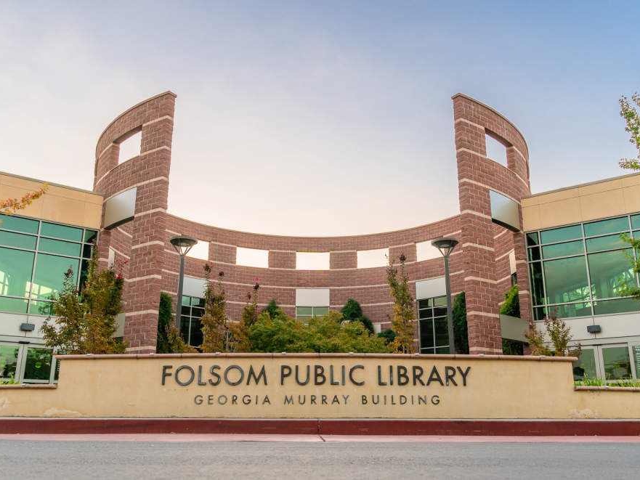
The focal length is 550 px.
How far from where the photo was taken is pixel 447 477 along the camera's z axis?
4931 mm

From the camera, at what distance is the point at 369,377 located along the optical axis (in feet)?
37.2

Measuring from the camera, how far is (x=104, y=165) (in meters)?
22.9

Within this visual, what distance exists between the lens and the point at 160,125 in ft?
65.3

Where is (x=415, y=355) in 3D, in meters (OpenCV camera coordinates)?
(2.05, 2.47, 11.84)

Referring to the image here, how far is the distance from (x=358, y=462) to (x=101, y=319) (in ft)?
45.0

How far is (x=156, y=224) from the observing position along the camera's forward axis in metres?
18.9

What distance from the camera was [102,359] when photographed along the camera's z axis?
11.4 metres

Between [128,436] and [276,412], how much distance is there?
2904 mm

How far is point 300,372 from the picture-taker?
11277mm

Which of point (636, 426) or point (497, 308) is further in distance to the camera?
point (497, 308)

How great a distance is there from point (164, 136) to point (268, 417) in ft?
40.3

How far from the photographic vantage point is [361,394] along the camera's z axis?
1124 cm

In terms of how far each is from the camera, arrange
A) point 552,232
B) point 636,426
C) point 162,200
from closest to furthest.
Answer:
1. point 636,426
2. point 162,200
3. point 552,232

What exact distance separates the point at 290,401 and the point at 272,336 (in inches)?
461

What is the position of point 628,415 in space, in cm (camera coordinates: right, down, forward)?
(646, 367, 1165)

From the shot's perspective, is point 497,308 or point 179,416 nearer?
point 179,416

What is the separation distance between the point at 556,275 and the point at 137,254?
16339 mm

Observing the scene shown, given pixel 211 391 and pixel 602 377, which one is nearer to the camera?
pixel 211 391

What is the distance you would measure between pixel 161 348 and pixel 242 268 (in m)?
9.26

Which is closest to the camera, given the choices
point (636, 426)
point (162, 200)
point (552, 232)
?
point (636, 426)

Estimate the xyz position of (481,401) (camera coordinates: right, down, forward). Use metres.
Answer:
(3.35, 3.37, 11.51)

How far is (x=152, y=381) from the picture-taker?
11204 mm
